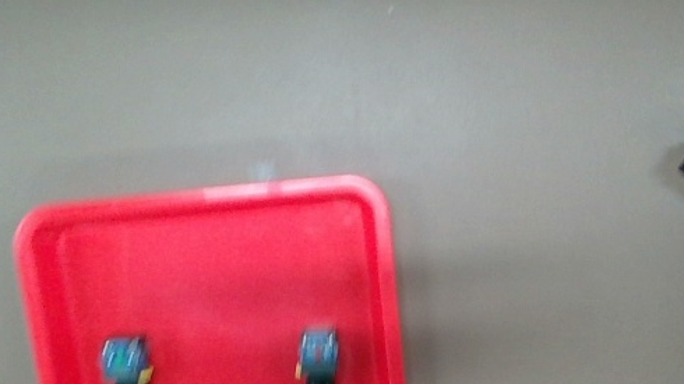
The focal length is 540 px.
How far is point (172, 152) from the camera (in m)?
0.49
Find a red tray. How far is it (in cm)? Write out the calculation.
Location: (207, 268)
Edges: (32, 349), (399, 312)
Size in pixels = sqrt((399 - 32)^2 + (349 - 312)^2) = 369 px
True size ≈ 33.1 cm
Depth = focal length * true size / size in pixels = 540 * 33.1 / 369 = 48.4 cm
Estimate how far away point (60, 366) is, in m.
0.49
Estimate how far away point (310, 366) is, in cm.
48.7
